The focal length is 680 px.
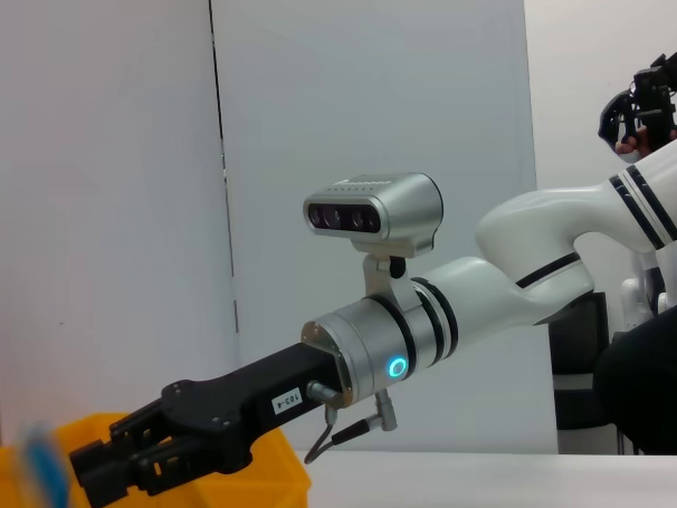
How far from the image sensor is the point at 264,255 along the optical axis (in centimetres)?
89.8

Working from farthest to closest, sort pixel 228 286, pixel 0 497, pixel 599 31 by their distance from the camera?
pixel 599 31 > pixel 228 286 > pixel 0 497

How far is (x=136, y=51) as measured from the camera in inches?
29.27

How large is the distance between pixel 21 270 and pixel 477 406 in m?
0.535

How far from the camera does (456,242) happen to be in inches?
32.62

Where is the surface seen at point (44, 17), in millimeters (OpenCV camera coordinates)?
(-264, -213, 614)

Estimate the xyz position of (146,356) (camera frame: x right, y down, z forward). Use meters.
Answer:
(-0.204, 0.110, 0.724)

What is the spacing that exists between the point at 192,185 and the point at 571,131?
84.02 inches

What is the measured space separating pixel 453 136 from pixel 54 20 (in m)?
0.450

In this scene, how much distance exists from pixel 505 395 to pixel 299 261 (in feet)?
0.997

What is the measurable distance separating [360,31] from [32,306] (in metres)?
0.510

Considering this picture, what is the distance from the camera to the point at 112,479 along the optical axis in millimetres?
390

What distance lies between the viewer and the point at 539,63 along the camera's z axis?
2.658 m

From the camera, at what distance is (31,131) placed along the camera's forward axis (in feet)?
1.937

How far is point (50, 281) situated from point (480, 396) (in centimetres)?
50.6

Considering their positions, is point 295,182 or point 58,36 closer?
point 58,36

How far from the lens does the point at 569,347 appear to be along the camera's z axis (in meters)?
2.650

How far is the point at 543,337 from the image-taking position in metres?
0.808

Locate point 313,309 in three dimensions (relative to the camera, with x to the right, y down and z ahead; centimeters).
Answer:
(-3.3, 7.3, 88.3)

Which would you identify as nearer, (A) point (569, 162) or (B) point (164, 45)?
(B) point (164, 45)

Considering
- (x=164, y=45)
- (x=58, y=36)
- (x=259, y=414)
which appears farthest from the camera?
(x=164, y=45)

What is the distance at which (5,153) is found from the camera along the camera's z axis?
1.837 ft

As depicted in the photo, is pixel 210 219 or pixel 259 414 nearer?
pixel 259 414
